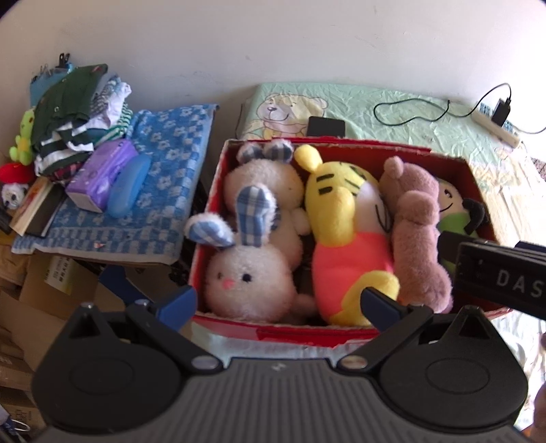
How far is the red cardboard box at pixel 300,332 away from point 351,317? 3.6 centimeters
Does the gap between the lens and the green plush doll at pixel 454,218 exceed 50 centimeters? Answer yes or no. no
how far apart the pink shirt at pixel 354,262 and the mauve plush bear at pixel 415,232 5.2 centimeters
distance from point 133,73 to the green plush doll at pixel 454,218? 78.3 centimeters
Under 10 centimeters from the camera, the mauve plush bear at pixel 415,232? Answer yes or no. no
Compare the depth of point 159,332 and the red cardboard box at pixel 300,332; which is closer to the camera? point 159,332
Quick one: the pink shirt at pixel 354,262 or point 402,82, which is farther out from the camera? point 402,82
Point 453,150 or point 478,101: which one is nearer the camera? point 453,150
